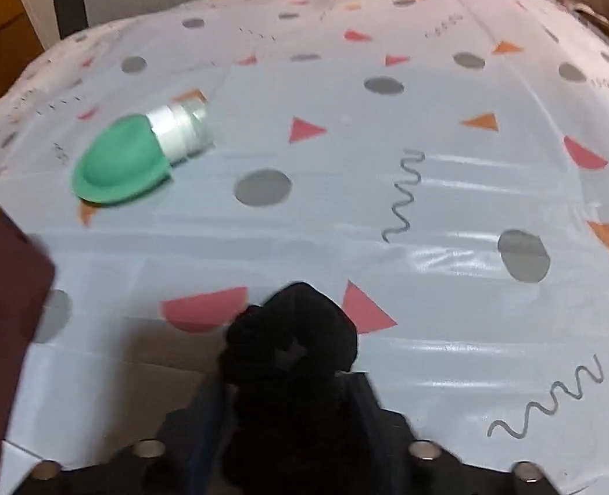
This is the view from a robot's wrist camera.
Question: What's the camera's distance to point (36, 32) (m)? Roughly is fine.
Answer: 0.94 meters

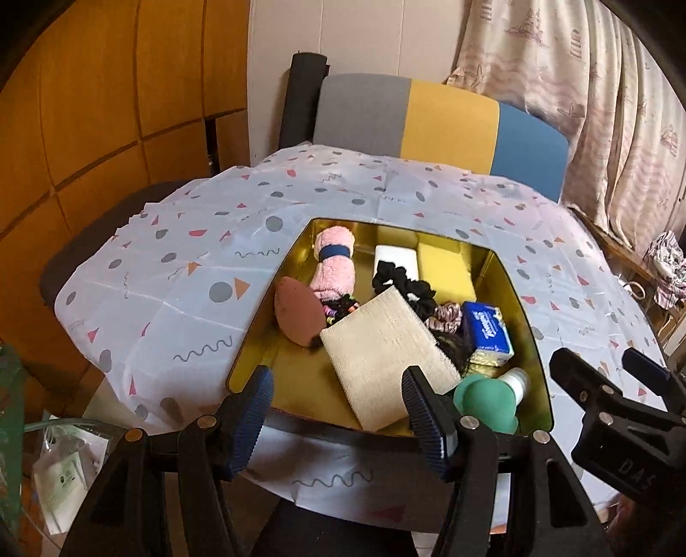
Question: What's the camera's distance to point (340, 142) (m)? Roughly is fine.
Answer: 0.97 meters

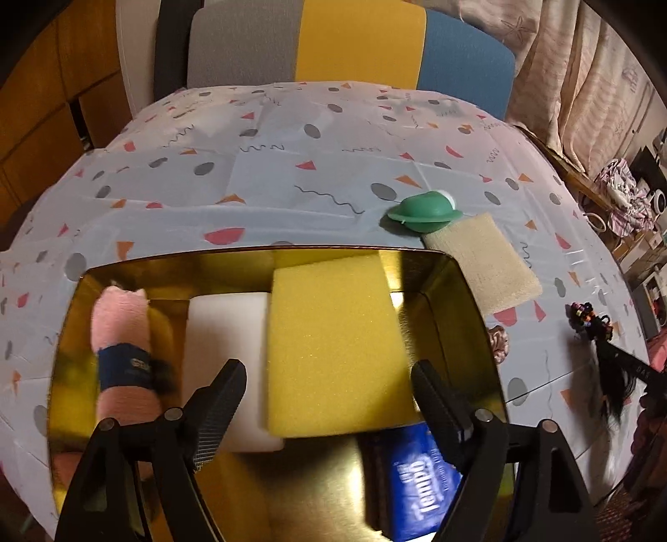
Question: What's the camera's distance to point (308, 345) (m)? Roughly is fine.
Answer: 0.14 meters

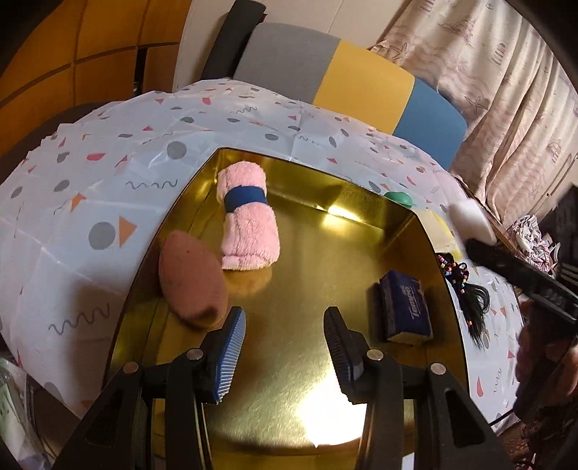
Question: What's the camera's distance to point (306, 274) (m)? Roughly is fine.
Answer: 0.22 meters

